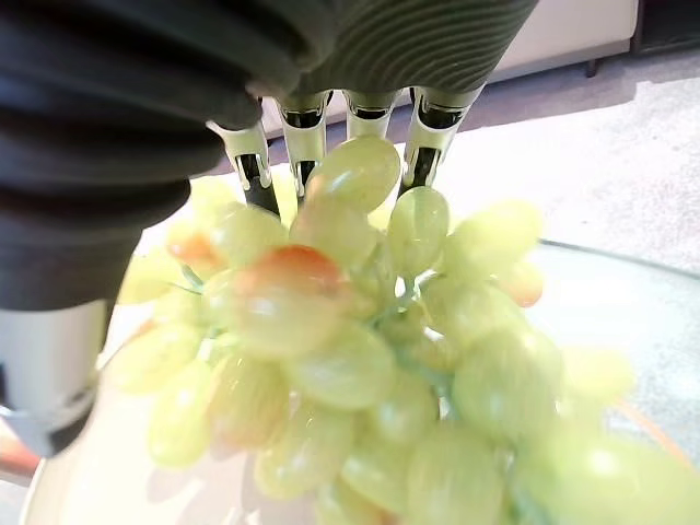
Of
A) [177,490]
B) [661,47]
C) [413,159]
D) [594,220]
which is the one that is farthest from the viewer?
[661,47]

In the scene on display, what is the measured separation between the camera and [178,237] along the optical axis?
10.7cm

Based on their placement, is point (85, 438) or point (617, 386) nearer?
point (617, 386)

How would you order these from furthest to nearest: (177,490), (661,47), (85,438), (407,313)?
1. (661,47)
2. (85,438)
3. (177,490)
4. (407,313)

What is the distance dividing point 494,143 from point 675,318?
0.62 m

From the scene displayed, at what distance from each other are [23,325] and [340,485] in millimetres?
74

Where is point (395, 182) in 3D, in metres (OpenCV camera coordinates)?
(0.016, -0.025, 0.089)

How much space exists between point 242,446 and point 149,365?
1.29 inches

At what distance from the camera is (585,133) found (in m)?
0.85

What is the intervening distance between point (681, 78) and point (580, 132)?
0.986 feet

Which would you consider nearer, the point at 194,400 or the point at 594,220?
the point at 194,400

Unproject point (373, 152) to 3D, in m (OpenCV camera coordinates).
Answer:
(0.010, -0.032, 0.088)

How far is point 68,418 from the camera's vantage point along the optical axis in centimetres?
8.8

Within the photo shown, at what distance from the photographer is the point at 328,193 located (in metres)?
0.08

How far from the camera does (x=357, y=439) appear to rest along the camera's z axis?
74mm

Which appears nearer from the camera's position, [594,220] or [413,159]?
[413,159]

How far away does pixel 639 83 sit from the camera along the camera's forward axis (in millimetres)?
897

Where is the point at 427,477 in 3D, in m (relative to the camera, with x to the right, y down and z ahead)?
(0.018, 0.037, 0.066)

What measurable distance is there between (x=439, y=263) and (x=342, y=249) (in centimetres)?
2.3

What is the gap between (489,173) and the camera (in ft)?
2.91

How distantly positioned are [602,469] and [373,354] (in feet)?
0.14

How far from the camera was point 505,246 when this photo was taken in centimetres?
7.9

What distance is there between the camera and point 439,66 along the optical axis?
71 mm
